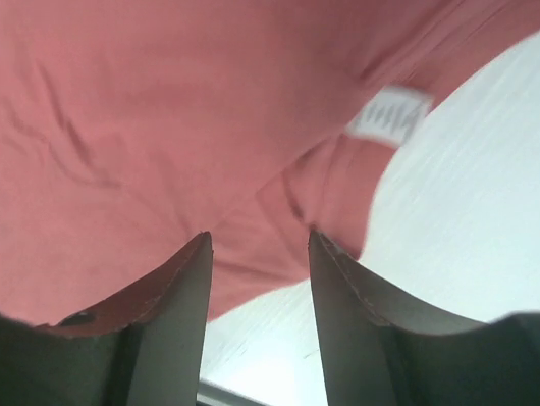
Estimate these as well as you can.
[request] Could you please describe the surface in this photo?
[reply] It is a smooth, plain white surface.
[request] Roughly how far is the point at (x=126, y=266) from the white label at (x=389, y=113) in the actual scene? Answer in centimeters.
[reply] ~21.5 centimetres
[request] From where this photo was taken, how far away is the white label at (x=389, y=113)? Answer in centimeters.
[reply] Approximately 18.5 centimetres.
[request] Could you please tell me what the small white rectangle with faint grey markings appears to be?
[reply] It appears to be a label or tag attached to the fabric.
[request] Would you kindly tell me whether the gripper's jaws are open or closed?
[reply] They are open.
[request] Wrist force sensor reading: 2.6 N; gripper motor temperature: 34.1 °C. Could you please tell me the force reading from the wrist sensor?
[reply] 2.6 N
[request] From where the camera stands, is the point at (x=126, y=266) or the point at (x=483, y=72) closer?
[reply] I'd say the point at (x=483, y=72).
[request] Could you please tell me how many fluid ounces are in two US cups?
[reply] There are 16 US fluid ounces in two US cups.
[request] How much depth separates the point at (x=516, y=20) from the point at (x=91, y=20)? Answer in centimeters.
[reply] 2.5 centimetres farther.
